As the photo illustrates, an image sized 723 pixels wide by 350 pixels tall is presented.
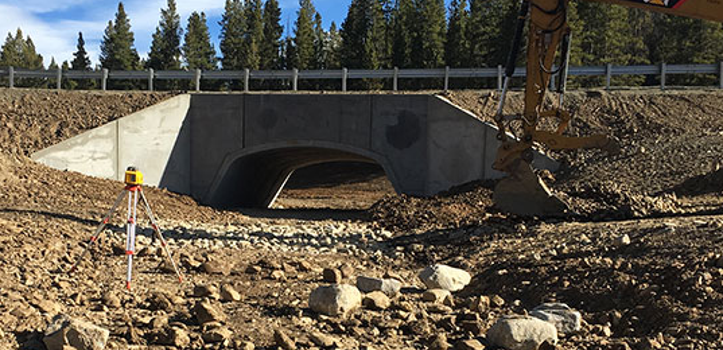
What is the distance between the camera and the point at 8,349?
663 centimetres

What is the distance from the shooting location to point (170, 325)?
300 inches

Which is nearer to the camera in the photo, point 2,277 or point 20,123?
point 2,277

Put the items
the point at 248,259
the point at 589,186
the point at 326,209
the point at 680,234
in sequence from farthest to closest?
the point at 326,209, the point at 589,186, the point at 248,259, the point at 680,234

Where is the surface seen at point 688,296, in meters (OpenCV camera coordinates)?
(3.29, 1.23, 7.87)

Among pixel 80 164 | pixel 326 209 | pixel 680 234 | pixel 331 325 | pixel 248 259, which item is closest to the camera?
pixel 331 325

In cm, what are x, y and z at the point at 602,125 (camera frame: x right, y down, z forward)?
(659, -135, 2129)

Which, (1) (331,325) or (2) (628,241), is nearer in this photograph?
(1) (331,325)

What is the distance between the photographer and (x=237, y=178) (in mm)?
25646

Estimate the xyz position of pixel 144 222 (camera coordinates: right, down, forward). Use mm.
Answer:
(-4296, 947, 15026)

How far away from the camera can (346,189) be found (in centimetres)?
3772

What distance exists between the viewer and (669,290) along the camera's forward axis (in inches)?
321

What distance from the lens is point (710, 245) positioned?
927 centimetres

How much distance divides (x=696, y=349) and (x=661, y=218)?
6217 millimetres

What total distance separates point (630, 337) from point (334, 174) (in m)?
31.4

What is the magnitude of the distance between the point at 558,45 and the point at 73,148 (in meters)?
14.2

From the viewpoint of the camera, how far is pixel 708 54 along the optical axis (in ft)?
168

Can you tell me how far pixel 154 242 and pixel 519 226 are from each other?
6220 millimetres

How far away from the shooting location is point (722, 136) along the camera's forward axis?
1873 cm

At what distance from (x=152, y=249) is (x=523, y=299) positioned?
19.1 feet

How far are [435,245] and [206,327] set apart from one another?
6764 mm

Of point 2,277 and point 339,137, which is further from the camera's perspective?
point 339,137

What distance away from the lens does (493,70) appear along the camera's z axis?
24335mm
